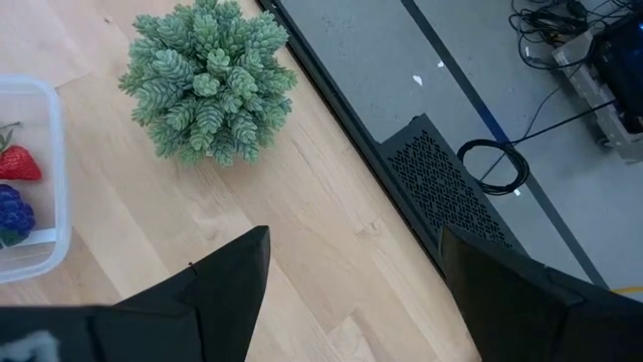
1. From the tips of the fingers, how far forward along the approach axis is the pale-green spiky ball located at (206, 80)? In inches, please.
Still 6.2 inches.
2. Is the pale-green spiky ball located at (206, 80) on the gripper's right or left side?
Looks like left.
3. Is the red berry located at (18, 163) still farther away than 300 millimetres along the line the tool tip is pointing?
No.
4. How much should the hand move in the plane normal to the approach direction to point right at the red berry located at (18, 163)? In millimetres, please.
Go 286 millimetres to the left and 30 millimetres down.
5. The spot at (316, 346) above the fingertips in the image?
No.
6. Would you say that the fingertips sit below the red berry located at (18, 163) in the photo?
Yes.
